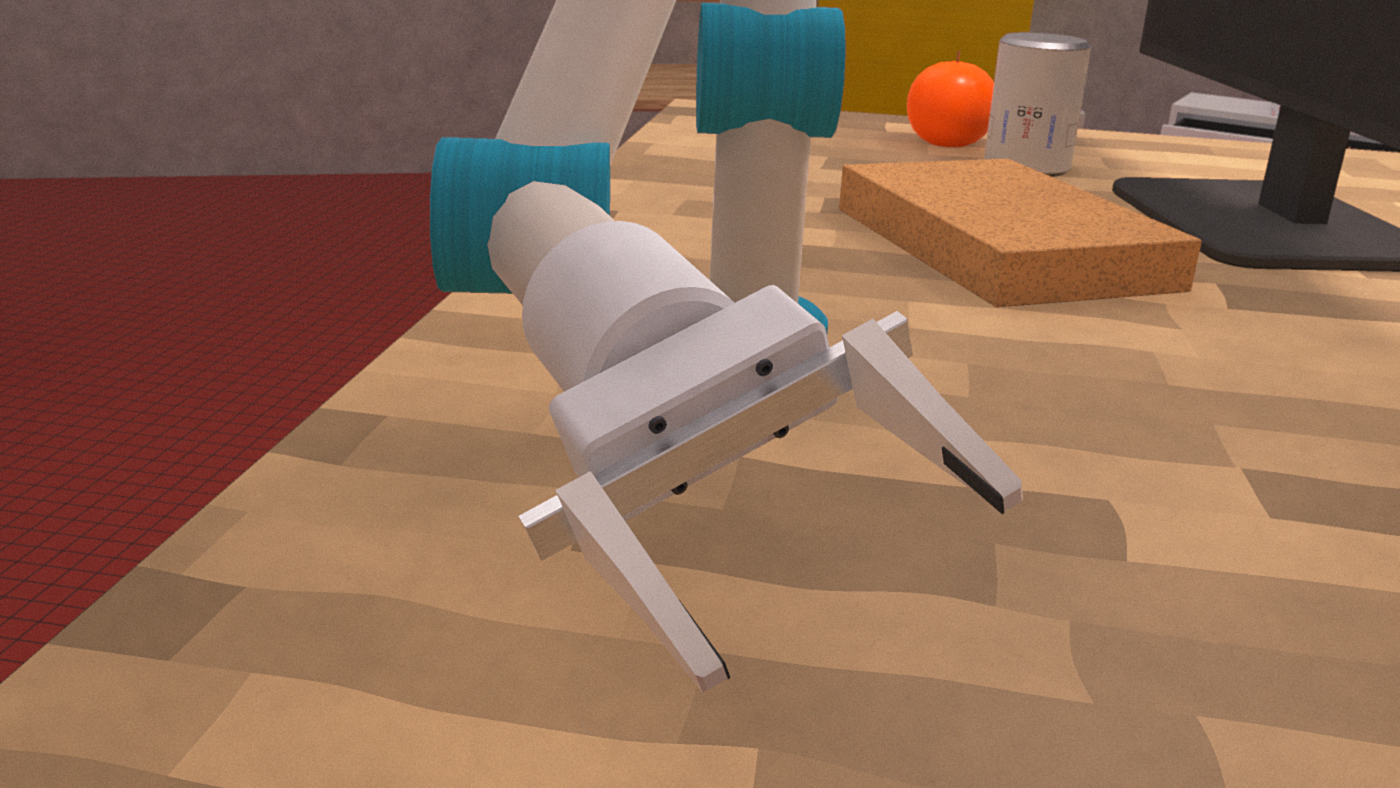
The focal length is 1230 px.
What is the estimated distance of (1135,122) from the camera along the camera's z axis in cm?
417.1

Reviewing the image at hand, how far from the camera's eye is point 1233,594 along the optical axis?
444 millimetres

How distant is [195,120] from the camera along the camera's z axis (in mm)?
3475

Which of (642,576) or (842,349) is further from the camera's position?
(842,349)

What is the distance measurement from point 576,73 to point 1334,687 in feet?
1.09

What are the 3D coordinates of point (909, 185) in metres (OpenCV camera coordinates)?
(0.145, -0.144, 0.851)

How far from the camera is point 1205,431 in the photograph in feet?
1.88

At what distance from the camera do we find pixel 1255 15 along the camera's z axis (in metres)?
0.93

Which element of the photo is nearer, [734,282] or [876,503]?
[876,503]

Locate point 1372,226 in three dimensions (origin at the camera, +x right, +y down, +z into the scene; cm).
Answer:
(49.0, -12.2, 89.7)

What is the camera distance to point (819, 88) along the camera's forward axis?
1.741 feet

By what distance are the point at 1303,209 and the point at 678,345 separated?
0.71m

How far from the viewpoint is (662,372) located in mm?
342

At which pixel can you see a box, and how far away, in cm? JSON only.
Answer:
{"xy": [1017, 232], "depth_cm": 75.1}

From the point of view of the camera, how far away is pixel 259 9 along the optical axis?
3400 mm

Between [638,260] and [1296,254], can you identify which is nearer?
[638,260]

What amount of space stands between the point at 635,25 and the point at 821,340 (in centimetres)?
18.8

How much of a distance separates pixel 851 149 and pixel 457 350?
58.5 centimetres
